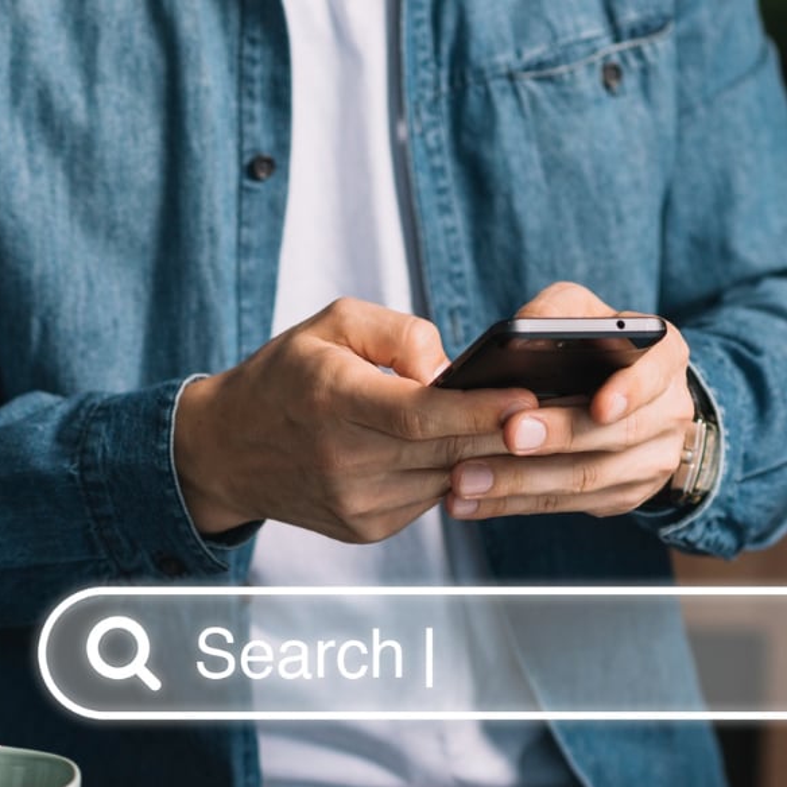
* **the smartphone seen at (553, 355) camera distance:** 52.2 in
